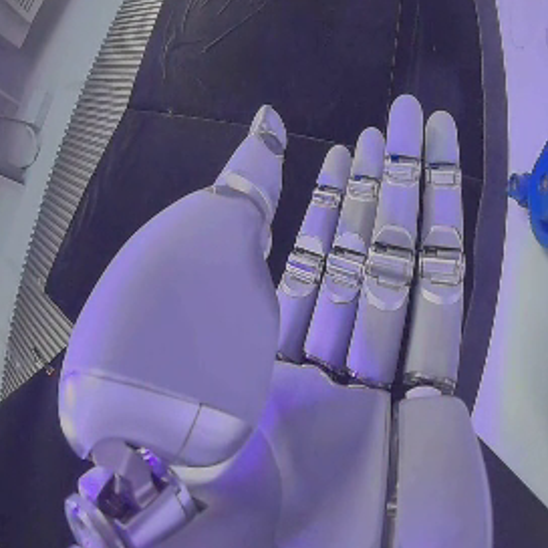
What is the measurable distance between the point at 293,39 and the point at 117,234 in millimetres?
801

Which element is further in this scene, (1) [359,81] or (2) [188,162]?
(2) [188,162]

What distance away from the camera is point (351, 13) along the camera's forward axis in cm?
67.4

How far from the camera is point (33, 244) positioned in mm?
1108

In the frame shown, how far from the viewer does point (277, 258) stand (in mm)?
695

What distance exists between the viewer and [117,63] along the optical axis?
3.295 feet

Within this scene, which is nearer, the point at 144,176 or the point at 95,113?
the point at 144,176

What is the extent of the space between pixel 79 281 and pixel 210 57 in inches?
32.80

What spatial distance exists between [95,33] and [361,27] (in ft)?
5.01

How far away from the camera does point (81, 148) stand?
3.381ft

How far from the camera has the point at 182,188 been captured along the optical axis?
79.2 cm

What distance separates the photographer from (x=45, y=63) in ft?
3.59

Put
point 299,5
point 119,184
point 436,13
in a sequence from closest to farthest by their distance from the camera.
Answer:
point 436,13 < point 299,5 < point 119,184

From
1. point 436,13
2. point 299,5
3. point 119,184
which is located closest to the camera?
point 436,13

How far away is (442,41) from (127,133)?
1.14m

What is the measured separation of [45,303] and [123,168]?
2.315 ft

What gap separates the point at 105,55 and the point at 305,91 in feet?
3.79

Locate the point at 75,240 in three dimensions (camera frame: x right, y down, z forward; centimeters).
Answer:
(-79.0, -7.4, 90.5)

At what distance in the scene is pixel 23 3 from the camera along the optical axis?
88.4cm

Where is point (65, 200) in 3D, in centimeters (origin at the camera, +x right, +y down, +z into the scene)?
(-99.4, -24.0, 103.4)

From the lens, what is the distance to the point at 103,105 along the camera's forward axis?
3.292 feet

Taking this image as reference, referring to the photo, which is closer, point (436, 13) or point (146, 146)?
point (436, 13)

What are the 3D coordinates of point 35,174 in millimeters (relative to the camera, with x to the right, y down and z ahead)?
(-1386, -398, 1143)
